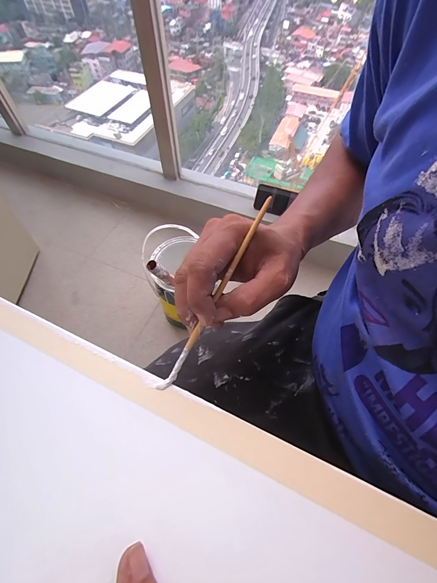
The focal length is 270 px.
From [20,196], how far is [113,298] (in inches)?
19.32

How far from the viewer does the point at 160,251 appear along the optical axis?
0.667m

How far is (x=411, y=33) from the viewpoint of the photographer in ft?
0.557

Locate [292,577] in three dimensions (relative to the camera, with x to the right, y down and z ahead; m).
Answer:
(0.052, 0.199, 0.191)

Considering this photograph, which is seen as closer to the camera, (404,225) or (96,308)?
(404,225)

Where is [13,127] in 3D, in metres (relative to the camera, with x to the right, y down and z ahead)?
(-0.812, -0.651, 1.082)

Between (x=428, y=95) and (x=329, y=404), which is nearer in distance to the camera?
(x=428, y=95)

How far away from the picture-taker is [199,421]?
208mm

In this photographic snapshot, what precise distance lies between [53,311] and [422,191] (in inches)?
34.27

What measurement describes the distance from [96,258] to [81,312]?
201 millimetres

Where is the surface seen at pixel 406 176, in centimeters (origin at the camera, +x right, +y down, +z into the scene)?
(12.2, -7.5, 17.8)

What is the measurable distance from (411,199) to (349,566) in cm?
25.7

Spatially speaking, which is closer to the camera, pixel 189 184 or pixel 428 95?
pixel 428 95

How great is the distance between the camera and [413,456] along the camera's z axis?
205 millimetres

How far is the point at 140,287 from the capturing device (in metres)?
0.843

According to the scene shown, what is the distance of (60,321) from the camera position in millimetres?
774

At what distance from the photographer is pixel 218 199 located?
894 mm

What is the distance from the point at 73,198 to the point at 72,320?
57.0 cm

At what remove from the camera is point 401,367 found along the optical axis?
0.204 m

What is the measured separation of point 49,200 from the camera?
3.277 feet

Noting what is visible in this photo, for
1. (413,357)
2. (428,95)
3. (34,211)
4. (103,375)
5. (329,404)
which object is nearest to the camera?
(428,95)

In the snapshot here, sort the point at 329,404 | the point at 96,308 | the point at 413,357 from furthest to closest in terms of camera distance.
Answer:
the point at 96,308 → the point at 329,404 → the point at 413,357

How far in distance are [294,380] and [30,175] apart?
1363mm
